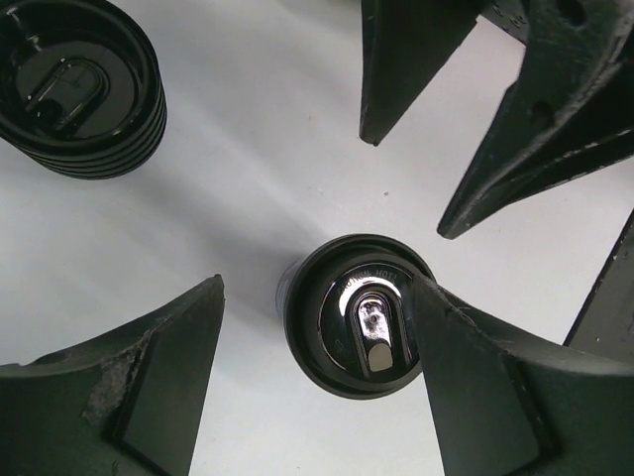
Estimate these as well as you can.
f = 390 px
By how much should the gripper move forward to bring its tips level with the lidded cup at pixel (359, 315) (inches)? 0.6
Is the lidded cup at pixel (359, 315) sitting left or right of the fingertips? right
